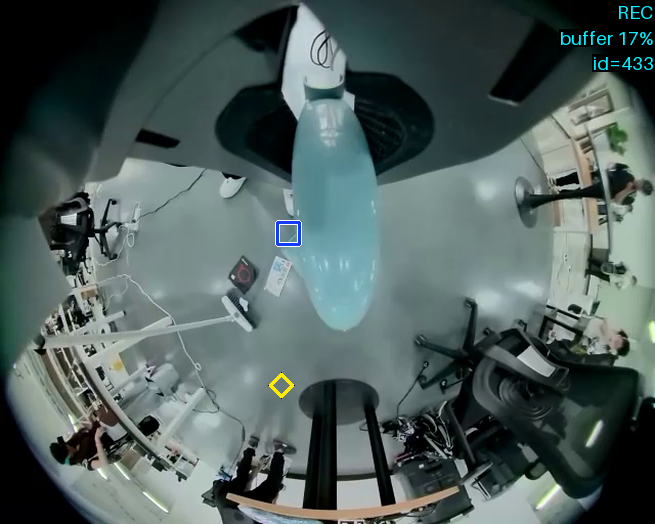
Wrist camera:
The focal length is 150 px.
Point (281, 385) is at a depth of 89.0 cm.
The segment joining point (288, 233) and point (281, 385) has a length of 101.7 cm.
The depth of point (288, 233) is 78.1 cm.
